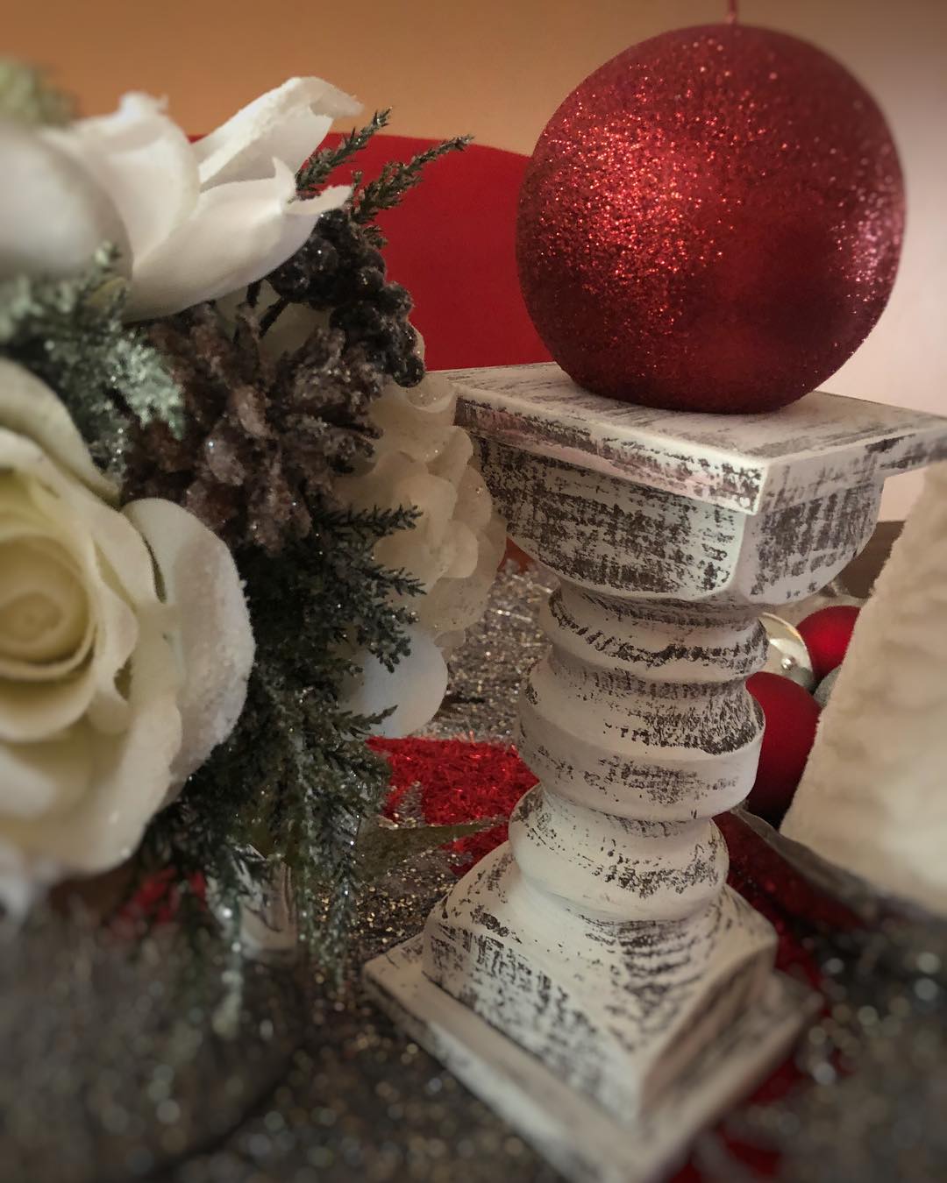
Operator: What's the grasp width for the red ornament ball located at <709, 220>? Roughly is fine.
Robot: approx. 9 cm
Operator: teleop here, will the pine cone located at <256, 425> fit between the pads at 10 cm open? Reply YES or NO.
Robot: YES
